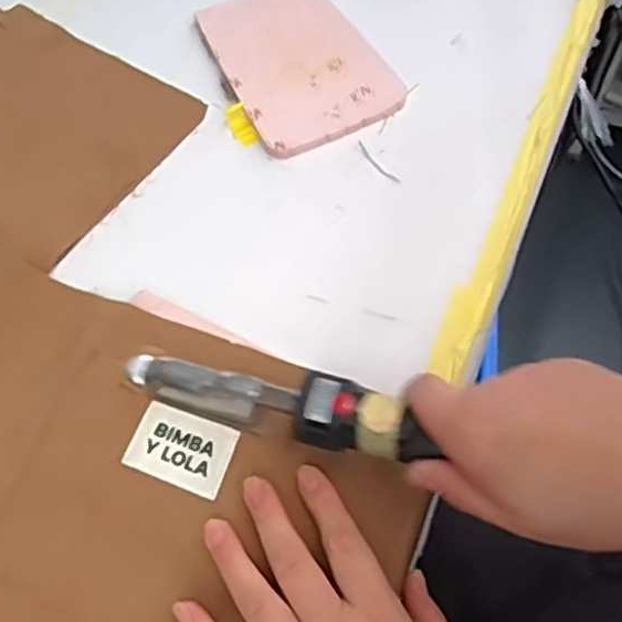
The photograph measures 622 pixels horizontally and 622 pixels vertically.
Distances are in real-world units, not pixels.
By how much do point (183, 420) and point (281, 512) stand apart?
0.08 m

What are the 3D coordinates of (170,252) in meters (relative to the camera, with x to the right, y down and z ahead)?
(-0.099, -0.041, 0.493)

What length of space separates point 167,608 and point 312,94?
0.37 meters

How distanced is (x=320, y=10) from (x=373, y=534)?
0.42 metres

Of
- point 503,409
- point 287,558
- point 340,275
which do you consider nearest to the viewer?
point 503,409

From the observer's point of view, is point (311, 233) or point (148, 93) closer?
point (311, 233)

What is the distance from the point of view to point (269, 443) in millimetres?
405

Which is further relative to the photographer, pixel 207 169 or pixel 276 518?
pixel 207 169

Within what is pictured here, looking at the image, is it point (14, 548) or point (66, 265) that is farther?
point (66, 265)

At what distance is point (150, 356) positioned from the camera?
428 millimetres

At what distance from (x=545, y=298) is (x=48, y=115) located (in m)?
1.03

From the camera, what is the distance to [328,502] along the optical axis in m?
0.38

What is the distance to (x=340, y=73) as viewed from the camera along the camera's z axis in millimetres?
549

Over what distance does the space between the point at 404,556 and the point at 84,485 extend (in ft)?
0.60

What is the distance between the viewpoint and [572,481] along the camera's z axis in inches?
12.00

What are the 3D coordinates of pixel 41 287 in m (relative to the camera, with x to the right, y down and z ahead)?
(-0.182, -0.016, 0.469)

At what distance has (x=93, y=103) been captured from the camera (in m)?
0.55

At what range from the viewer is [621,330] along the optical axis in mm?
1313

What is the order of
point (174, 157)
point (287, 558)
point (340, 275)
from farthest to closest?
point (174, 157) > point (340, 275) > point (287, 558)

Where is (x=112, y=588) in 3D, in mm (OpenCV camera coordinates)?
(-106, 148, 381)

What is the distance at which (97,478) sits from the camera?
409mm

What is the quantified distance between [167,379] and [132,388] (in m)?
0.03

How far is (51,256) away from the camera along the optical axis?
0.48 metres
